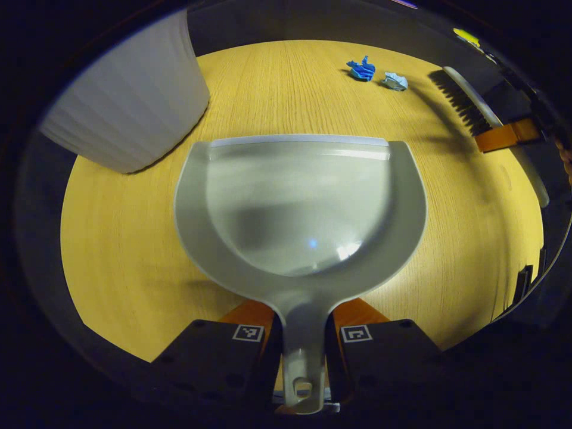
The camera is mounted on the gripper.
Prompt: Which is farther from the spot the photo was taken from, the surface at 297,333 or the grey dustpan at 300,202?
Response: grey dustpan at 300,202

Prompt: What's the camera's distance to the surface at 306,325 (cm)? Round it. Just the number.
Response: 9

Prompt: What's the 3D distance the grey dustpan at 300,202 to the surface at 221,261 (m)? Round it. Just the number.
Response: 0.08

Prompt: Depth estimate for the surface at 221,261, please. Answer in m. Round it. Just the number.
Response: 0.14

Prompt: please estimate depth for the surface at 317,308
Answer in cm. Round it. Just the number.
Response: 10

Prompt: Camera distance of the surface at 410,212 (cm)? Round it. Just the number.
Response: 13

